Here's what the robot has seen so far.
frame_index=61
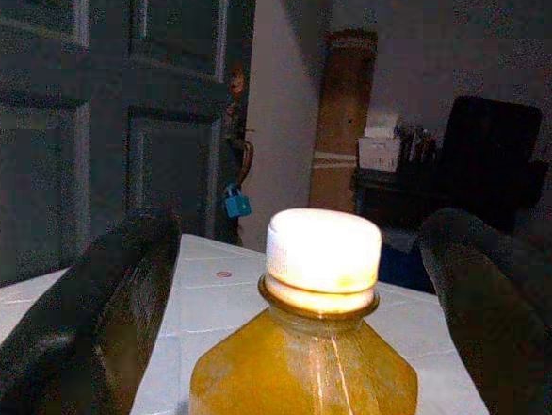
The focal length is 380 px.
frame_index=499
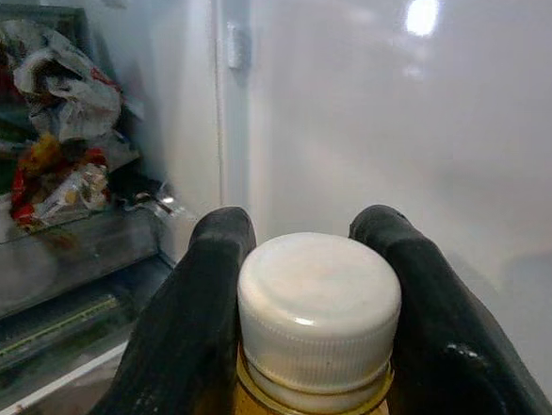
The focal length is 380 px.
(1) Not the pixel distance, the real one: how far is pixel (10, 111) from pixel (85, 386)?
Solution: 34.0 centimeters
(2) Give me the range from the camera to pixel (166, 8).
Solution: 37.4 centimeters
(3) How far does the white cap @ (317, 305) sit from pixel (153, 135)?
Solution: 45.4 centimeters
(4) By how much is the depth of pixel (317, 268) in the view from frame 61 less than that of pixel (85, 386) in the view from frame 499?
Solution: 33.4 centimeters
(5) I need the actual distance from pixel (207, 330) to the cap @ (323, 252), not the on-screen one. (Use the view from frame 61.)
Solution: 35.2 centimeters
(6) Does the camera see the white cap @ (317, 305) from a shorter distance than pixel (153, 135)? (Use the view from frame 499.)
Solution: yes
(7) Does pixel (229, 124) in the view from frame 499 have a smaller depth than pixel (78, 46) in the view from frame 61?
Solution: yes
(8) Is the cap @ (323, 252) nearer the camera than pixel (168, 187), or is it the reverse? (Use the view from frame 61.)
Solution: the cap @ (323, 252)
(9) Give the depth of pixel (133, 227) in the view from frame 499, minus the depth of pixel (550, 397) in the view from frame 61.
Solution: 46.0 centimeters
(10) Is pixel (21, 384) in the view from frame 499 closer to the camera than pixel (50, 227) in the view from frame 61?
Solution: yes
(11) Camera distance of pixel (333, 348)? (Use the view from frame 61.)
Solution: 9.5 centimeters
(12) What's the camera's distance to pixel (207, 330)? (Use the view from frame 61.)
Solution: 40.8 centimeters
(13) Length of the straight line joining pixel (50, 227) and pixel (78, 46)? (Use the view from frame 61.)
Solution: 24.4 centimeters
